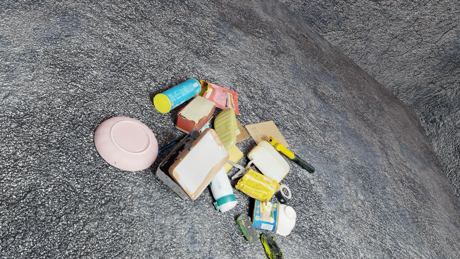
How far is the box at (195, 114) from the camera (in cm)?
119.1
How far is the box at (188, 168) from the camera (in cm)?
95.6
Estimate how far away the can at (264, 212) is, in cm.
110.6
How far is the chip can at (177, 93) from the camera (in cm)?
121.6
